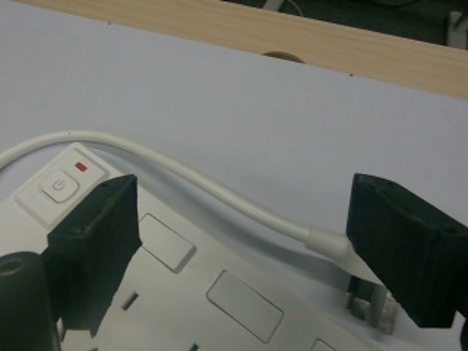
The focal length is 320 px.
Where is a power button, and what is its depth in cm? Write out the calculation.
Position in the image: (57, 186)
Edges: (50, 195), (69, 176)
Span in the image = √((69 − 50)² + (195 − 176)²) = 27 px
Physical span ≈ 1.3 cm
Depth = focal length × physical span / span in the image = 320 × 1.3 / 27 = 15.4 cm
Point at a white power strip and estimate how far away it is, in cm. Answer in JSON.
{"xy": [198, 303], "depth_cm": 12.7}
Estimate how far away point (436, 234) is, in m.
0.07
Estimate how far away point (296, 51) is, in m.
0.28
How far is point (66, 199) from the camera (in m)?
0.15
